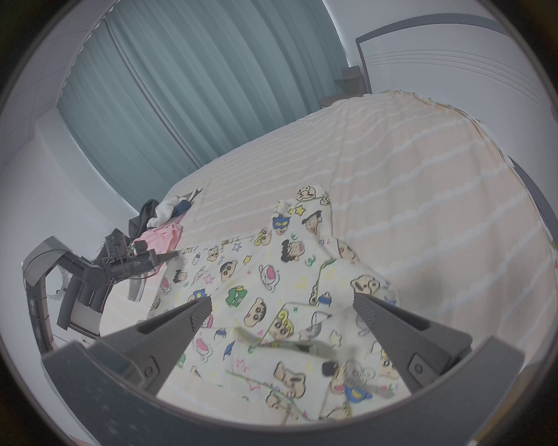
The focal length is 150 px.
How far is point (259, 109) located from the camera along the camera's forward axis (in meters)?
1.145

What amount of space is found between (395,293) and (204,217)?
62.3 centimetres

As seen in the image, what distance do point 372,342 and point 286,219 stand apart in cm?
27.9

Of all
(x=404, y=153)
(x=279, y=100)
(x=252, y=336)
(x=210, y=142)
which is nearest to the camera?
(x=252, y=336)

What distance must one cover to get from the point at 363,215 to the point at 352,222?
0.026m

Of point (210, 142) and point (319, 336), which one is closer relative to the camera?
point (319, 336)

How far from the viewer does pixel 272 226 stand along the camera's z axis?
35.8cm

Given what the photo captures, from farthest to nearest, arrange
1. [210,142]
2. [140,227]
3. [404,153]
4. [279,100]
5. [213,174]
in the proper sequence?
[210,142], [279,100], [213,174], [140,227], [404,153]

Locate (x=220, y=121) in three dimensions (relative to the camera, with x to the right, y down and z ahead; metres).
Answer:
(-0.544, -0.954, 1.190)

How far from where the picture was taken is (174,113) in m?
1.068

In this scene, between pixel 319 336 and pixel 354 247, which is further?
pixel 354 247

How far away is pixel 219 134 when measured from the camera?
1288 mm

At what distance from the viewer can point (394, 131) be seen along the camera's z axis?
0.287 meters

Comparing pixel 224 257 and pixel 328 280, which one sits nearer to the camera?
pixel 328 280

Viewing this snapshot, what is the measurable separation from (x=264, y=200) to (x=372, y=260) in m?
0.331

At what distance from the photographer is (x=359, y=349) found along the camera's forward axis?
0.479ft

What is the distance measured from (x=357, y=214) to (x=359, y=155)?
0.197 meters

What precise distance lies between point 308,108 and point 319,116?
59.2 cm

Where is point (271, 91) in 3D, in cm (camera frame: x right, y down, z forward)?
(-6.7, -112.0, 103.0)

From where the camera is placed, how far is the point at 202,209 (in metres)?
0.621

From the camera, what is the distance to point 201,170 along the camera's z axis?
3.842 feet

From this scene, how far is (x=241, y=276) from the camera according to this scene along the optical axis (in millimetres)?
306

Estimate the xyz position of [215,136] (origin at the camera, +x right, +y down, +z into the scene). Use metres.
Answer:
(-0.628, -0.859, 1.290)
